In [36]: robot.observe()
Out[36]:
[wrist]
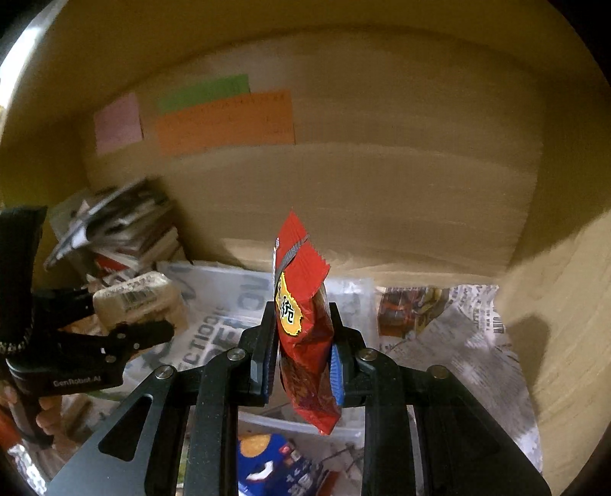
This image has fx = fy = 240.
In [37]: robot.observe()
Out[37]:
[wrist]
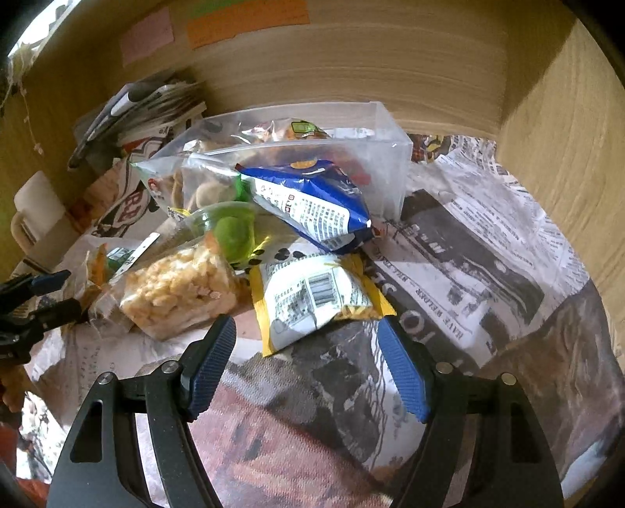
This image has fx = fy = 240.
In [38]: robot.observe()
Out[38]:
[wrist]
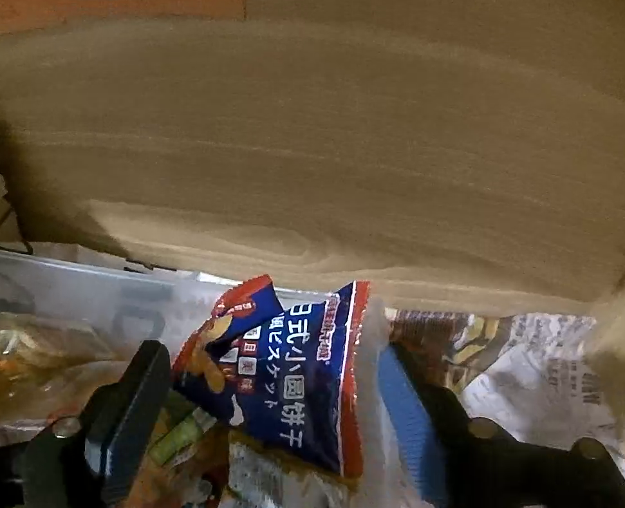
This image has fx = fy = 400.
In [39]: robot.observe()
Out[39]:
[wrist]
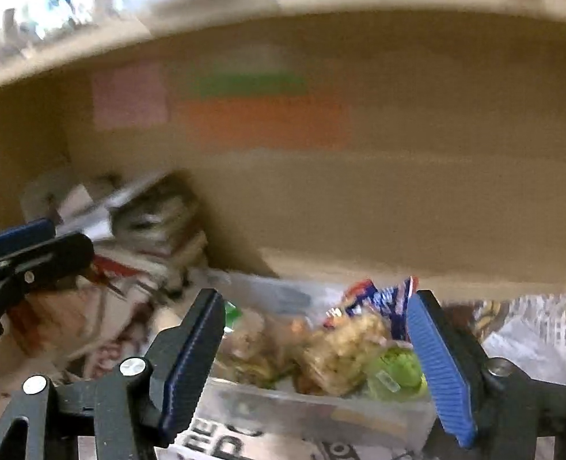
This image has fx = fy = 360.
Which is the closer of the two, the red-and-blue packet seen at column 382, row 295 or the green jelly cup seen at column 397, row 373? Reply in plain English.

The green jelly cup is in front.

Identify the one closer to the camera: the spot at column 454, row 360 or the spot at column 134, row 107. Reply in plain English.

The spot at column 454, row 360 is nearer the lens.

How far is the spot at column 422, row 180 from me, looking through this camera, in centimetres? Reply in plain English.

Around 37.2 cm.

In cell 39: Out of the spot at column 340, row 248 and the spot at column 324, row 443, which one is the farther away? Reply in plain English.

Probably the spot at column 340, row 248.

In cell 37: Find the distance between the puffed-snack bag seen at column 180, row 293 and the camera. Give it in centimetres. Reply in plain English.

About 12.0 cm.

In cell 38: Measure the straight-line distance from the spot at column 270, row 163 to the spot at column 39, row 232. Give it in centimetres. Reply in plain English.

Around 22.4 cm.

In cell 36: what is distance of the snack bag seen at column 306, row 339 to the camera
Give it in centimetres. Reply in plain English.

I'd say 8.0 cm.

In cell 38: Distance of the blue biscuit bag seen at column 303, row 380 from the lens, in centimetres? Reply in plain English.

Somewhere near 16.7 cm.

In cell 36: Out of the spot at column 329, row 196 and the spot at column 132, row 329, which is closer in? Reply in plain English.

It's the spot at column 132, row 329.

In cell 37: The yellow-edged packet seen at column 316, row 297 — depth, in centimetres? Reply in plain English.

13.1 cm.

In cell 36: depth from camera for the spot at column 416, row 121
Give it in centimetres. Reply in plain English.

19.4 cm, roughly.

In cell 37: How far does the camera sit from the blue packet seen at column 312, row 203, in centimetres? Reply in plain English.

It's 12.6 cm away.

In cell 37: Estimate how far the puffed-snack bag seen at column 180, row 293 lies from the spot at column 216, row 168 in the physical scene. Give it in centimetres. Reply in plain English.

About 8.9 cm apart.

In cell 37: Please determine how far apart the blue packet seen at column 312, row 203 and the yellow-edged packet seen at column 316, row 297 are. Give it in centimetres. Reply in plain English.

It's about 5.1 cm.

